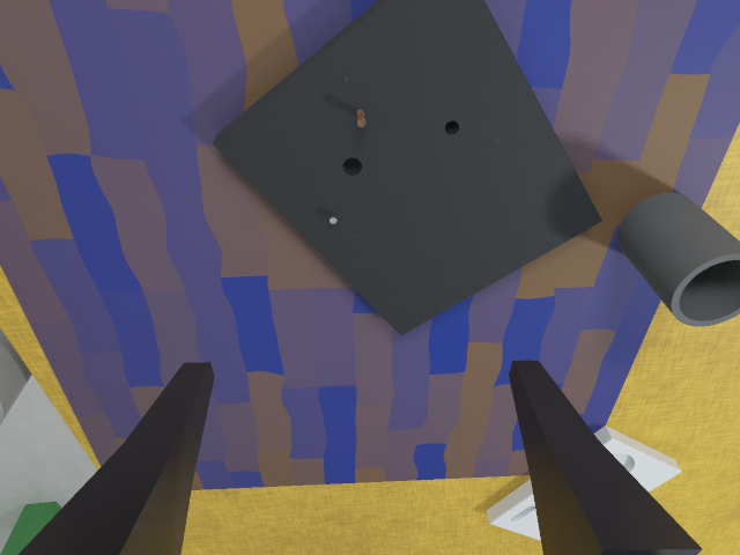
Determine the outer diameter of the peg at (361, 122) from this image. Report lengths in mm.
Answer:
4
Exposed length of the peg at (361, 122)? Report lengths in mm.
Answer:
13
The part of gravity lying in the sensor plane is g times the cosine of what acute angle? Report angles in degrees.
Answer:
53
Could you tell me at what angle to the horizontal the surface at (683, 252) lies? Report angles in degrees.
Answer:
90
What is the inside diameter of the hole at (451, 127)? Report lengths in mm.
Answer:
7
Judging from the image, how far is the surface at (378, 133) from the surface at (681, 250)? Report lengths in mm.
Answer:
169
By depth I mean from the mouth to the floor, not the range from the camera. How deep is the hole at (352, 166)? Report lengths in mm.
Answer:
7
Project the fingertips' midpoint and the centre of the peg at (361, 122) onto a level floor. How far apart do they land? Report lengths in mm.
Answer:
8
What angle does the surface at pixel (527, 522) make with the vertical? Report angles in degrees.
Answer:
89
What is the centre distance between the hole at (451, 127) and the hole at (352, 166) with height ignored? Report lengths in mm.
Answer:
55
